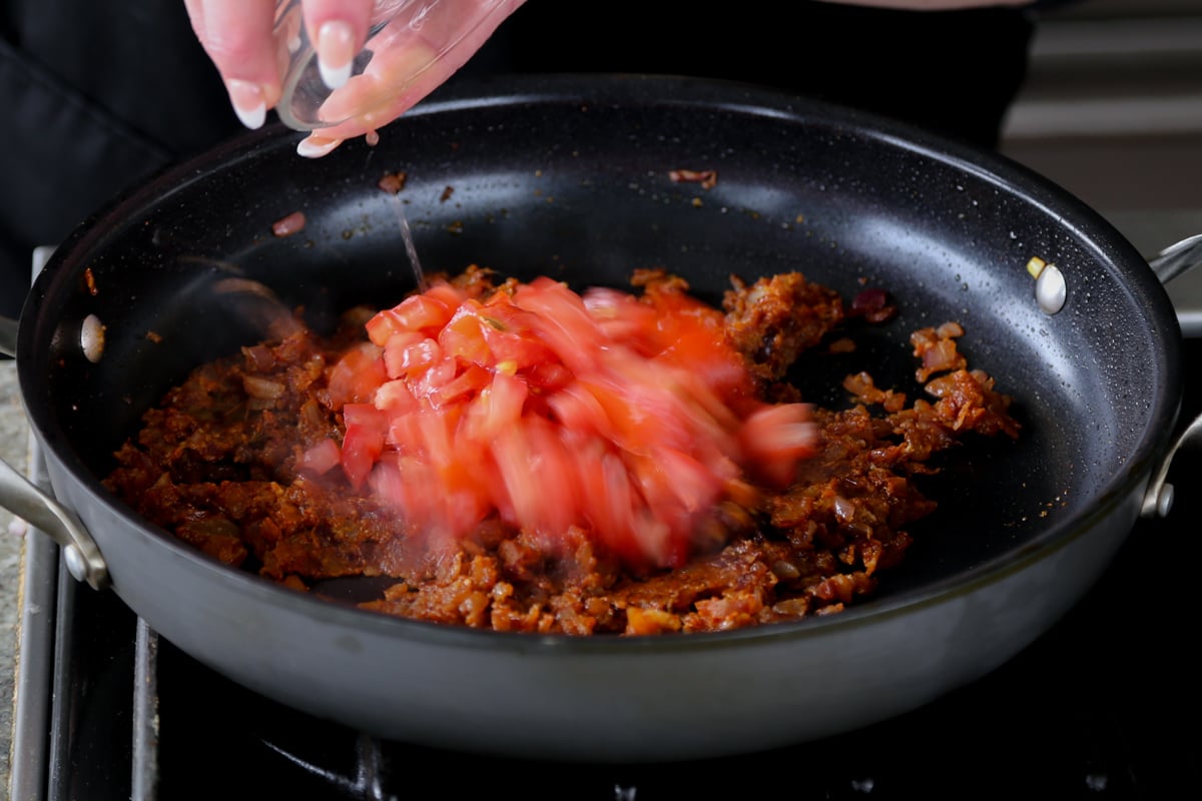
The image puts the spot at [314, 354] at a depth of 54.6 cm.
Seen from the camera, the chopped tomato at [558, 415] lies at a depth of 49.5 cm.
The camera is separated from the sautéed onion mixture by 48.7 cm.
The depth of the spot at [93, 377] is 52.2 cm.
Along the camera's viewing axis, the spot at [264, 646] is 41.6 cm out.
